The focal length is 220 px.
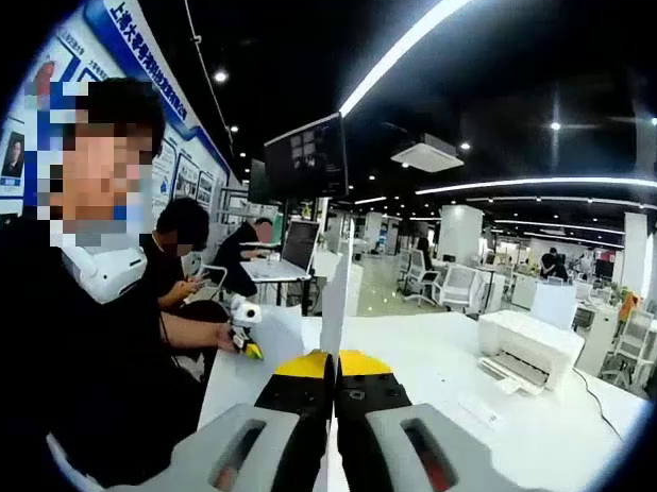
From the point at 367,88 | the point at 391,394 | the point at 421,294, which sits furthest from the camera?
the point at 421,294

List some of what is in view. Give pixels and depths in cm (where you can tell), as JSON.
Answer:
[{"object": "person", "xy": [86, 343]}, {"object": "white table", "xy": [437, 365], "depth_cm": 57.2}, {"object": "white printer", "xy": [527, 349]}]

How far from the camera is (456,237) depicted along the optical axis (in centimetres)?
555.7

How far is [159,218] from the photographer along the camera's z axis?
796 millimetres

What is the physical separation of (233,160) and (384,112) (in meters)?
4.014

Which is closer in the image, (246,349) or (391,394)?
(391,394)

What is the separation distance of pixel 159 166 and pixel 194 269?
6.384ft

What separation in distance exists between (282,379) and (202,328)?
596 mm

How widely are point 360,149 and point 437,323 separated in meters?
3.734

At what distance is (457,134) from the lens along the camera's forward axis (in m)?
2.598

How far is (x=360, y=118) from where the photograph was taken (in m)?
2.884

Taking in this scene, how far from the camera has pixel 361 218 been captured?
5.733 m

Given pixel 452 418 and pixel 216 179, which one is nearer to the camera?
pixel 452 418

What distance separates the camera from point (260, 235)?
2.047 meters

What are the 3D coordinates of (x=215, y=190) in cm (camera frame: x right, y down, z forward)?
(-248.3, -122.1, 436.3)

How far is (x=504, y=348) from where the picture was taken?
0.548 m

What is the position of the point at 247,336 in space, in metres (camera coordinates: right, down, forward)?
(-0.197, 0.217, 0.483)

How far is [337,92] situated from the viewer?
2.392m
